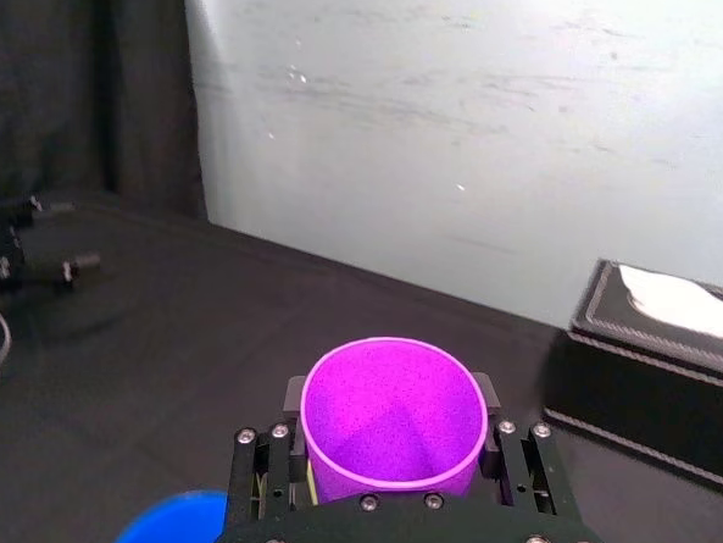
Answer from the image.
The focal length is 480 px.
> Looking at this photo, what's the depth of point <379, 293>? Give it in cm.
54.6 cm.
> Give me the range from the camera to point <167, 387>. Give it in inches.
15.7 in.
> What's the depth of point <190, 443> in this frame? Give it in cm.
34.7 cm.
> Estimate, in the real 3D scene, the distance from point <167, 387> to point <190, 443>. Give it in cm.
7.0 cm.
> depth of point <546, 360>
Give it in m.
0.449 m.
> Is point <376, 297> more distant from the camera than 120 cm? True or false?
False.
